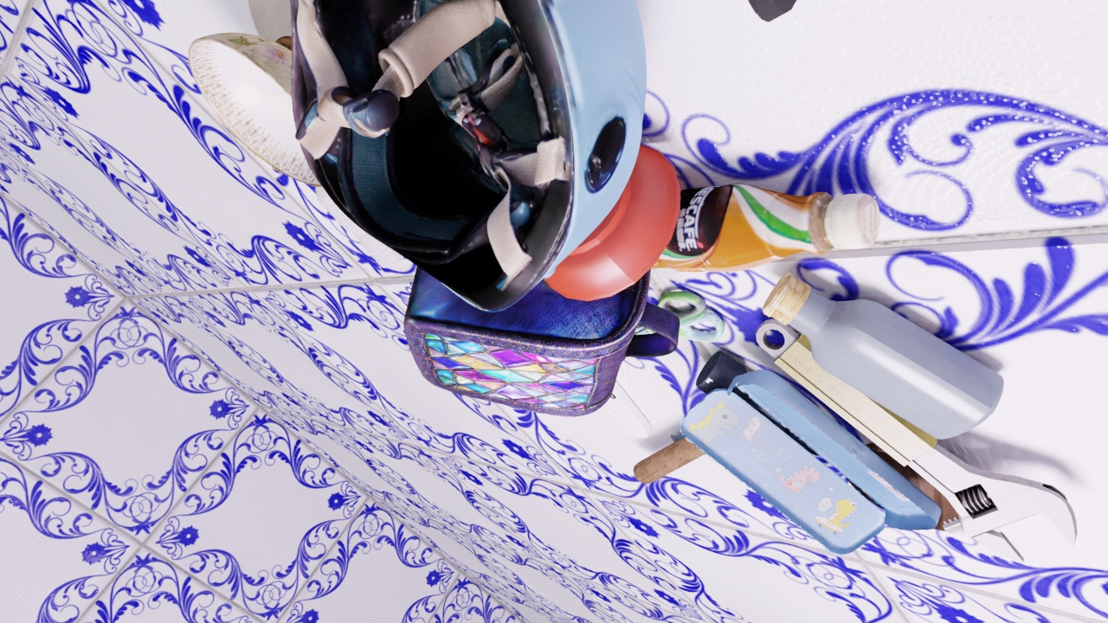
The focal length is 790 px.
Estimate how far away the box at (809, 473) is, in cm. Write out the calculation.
Opposite edges: (736, 376), (932, 529)
Physical size: about 21.8 cm
Apparent size = sqrt((932 - 736)^2 + (529 - 376)^2) = 249 px
Depth = focal length * physical size / apparent size = 790 * 21.8 / 249 = 69.2 cm
